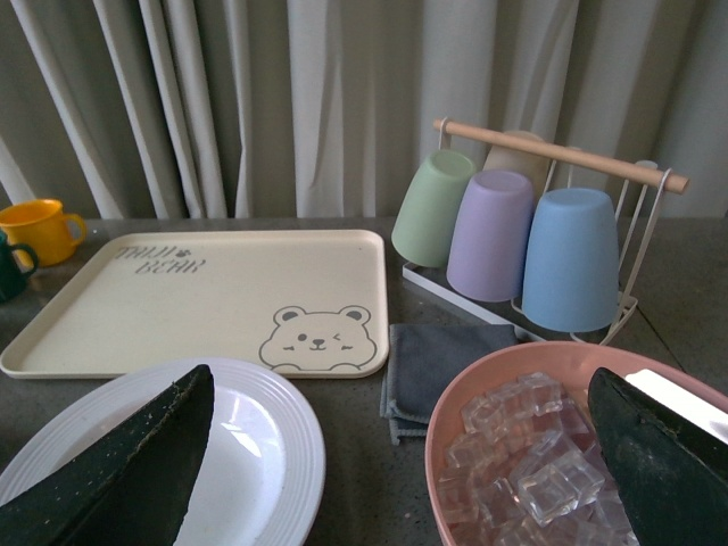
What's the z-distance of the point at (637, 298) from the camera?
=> 51.2 cm
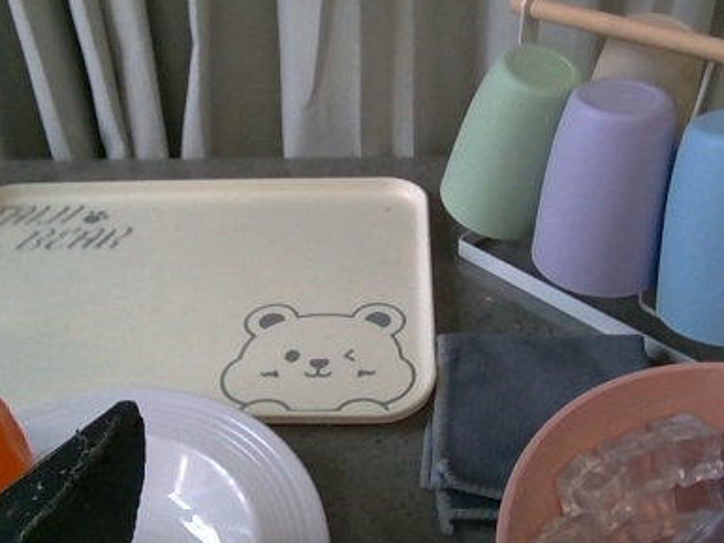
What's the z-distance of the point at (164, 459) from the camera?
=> 37.5 cm
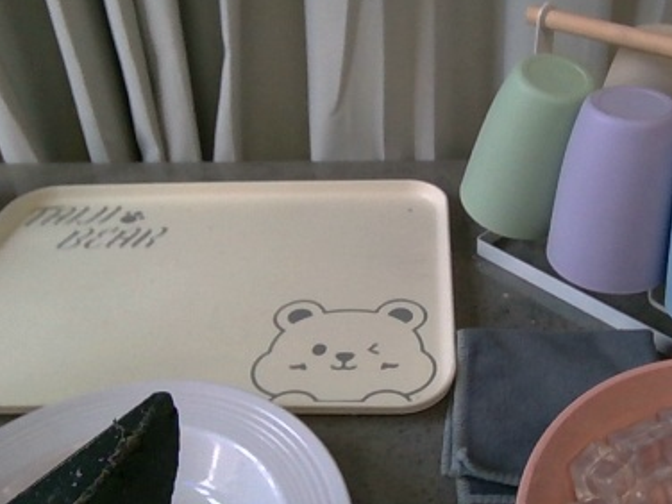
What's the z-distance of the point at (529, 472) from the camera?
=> 25.3 cm
